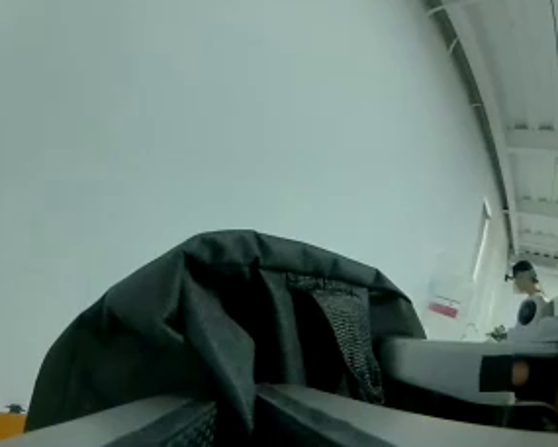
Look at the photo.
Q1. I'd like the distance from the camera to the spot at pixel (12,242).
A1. about 38.1 centimetres

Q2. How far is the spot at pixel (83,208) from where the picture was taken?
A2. about 46.5 centimetres

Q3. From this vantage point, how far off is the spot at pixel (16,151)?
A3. about 37.3 centimetres

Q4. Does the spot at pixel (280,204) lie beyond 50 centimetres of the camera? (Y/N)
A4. Y

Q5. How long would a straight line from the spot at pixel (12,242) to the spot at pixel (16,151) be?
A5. about 15.5 centimetres

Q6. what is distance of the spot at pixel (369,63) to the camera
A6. about 105.9 centimetres

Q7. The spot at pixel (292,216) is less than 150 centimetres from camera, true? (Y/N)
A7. Y

